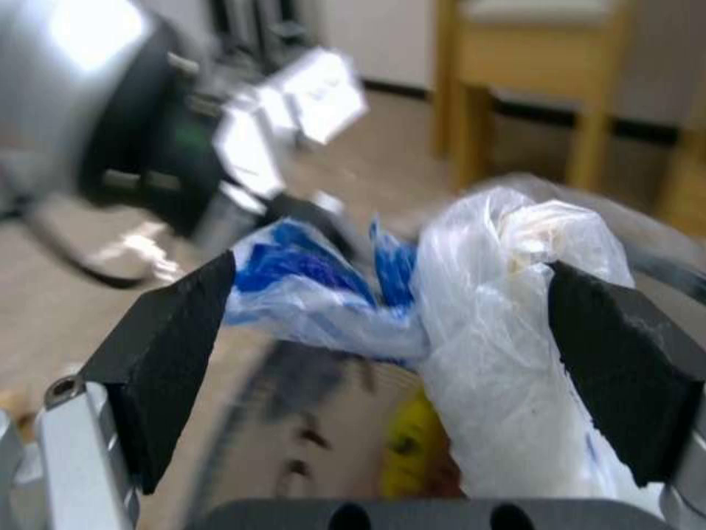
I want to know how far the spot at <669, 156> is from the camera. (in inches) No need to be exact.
Around 41 in

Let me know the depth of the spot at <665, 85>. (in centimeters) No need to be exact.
Around 108 cm

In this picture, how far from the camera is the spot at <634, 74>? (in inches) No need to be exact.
Around 44 in

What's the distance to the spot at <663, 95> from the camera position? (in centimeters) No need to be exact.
Around 109 cm

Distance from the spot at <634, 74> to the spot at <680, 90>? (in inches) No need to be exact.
Around 5 in

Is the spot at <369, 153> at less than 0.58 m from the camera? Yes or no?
No

